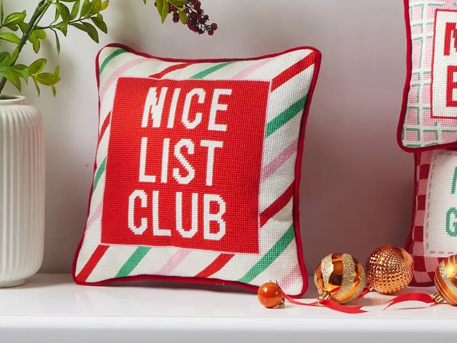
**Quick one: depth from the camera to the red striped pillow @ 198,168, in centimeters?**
Depth: 131.6 centimeters.

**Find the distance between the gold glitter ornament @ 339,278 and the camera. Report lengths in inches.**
It's roughly 50.1 inches from the lens.

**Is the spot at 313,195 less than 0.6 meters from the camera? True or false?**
false

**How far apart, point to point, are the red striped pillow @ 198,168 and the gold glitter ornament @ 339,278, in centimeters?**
My estimate is 20.9 centimeters.

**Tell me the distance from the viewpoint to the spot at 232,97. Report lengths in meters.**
1.335 meters, roughly.

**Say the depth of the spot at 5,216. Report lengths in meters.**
Roughly 1.330 meters from the viewpoint.

